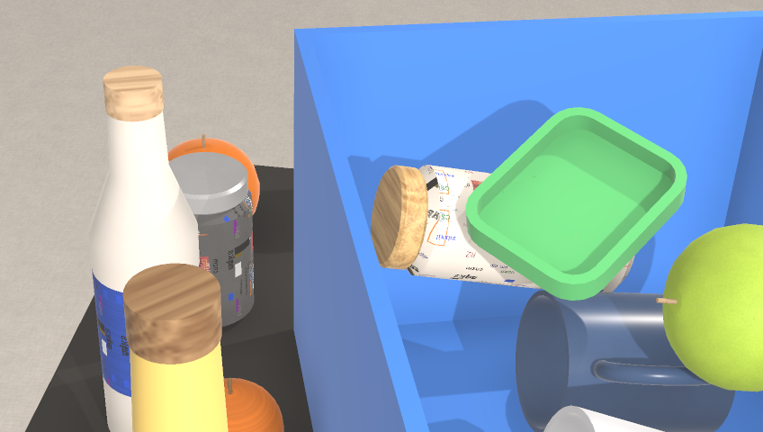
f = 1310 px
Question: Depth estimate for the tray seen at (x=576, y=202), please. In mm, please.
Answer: 699 millimetres

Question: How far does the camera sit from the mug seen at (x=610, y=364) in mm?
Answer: 680 millimetres

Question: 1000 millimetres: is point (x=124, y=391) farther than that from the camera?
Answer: no

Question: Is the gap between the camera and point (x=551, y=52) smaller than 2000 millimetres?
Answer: yes

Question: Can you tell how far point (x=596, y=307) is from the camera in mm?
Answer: 716 millimetres

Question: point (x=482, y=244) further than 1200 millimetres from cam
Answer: no

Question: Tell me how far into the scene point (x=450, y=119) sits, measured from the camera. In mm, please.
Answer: 801 millimetres

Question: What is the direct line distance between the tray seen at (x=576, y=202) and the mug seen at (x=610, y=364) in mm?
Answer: 88 millimetres

